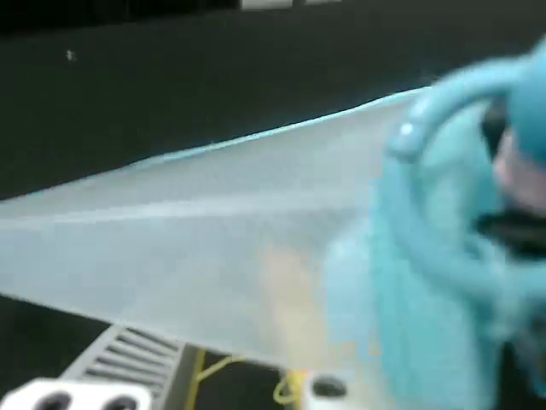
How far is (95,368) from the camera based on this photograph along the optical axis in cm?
8.1

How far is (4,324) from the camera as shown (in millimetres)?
244

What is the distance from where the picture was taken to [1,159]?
1.173 feet

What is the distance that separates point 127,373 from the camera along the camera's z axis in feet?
0.27

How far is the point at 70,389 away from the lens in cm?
7.1

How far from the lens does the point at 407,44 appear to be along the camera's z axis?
1.603ft

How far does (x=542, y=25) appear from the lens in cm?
51.7

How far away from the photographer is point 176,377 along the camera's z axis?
0.08 meters
